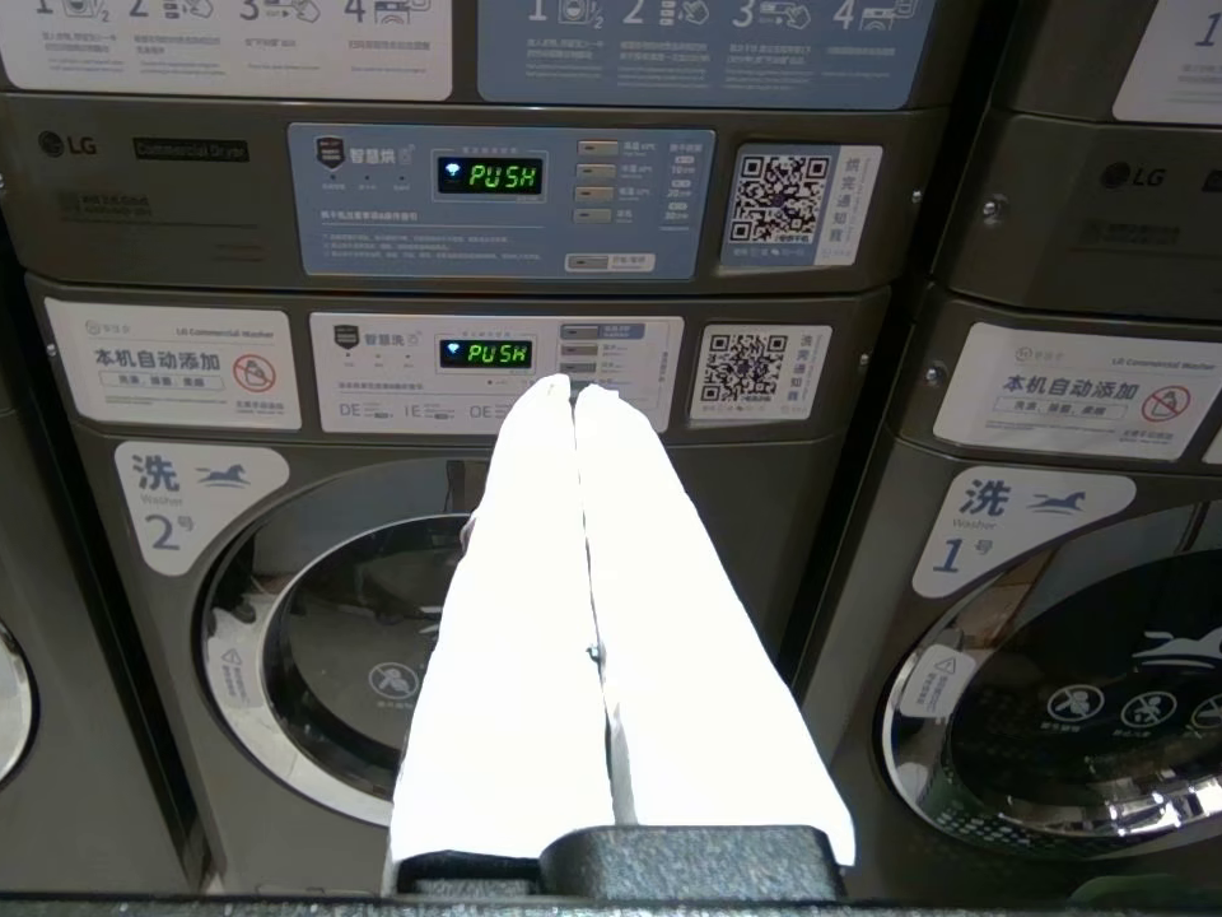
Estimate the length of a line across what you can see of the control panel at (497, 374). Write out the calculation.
Physical span ≈ 27.9 cm
Endpoints: (316, 372), (674, 377)
Span in pixels = √((674 - 316)² + (377 - 372)²) = 358 px
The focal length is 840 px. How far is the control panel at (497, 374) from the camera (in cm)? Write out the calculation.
Distance from the camera = focal length × physical span / span in pixels = 840 × 27.9 / 358 = 65.5 cm
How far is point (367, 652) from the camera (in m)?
0.86
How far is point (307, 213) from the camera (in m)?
0.57
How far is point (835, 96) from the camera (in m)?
0.55
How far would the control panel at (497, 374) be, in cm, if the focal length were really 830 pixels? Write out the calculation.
Distance from the camera = focal length × physical span / span in pixels = 830 × 27.9 / 358 = 64.7 cm
